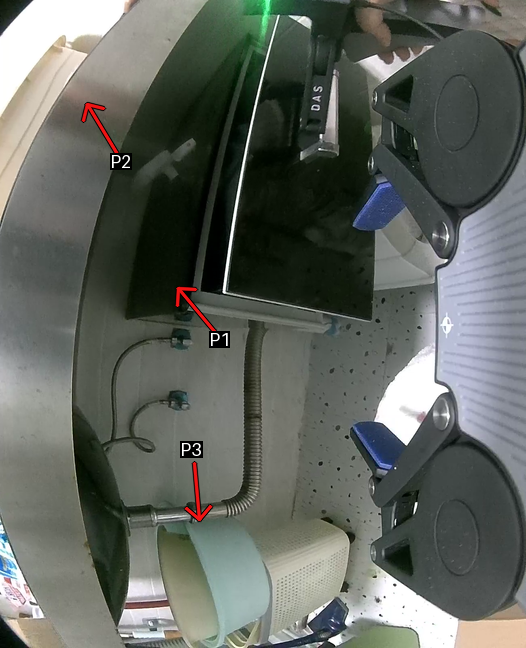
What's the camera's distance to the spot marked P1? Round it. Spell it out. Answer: Thirty-one centimetres
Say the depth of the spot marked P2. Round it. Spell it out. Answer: Fifteen centimetres
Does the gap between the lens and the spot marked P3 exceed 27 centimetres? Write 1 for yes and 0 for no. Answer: 1
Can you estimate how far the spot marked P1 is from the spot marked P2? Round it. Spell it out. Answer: Twenty-one centimetres
